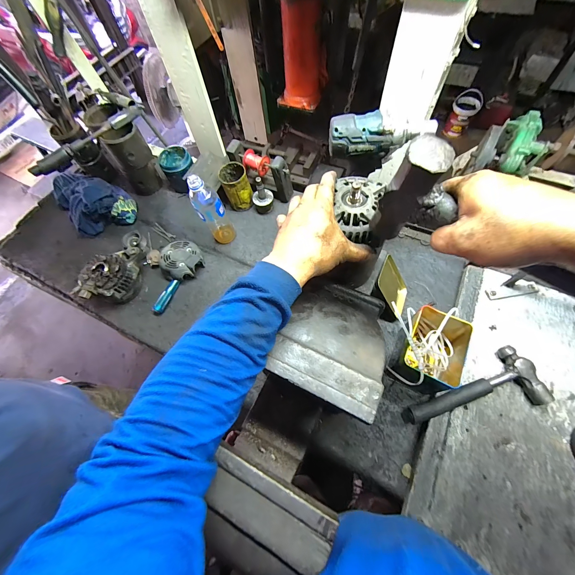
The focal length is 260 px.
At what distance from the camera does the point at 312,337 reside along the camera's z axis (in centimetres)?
34.0

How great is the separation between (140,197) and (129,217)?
0.326ft

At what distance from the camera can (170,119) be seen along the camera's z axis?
1977mm

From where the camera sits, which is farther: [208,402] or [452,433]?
[452,433]

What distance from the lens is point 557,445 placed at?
1.489 feet

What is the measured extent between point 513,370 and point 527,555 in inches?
10.80

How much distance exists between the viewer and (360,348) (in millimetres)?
332

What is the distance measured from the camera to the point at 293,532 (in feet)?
0.808

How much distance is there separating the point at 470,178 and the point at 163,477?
1.152 feet

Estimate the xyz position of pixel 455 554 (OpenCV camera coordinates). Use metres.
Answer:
(0.175, 0.277, 0.273)

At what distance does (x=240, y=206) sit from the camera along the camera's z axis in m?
0.761

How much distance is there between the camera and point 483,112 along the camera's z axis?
1984 millimetres

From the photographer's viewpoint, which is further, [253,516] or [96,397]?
[96,397]

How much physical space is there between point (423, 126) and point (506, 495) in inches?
28.61

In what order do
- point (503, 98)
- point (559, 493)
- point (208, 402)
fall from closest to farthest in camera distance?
point (208, 402), point (559, 493), point (503, 98)

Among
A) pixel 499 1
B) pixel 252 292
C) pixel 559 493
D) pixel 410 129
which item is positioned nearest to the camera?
pixel 252 292

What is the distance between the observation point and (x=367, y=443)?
49.9 centimetres

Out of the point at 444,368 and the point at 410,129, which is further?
the point at 410,129

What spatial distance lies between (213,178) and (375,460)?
76.6 centimetres

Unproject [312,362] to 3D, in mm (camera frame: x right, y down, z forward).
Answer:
(31, 91, 317)

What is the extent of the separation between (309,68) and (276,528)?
3.173 feet

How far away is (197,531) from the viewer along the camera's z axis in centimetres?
19.1

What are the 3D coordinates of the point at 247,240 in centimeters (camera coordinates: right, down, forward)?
(-11.2, -13.1, 73.9)
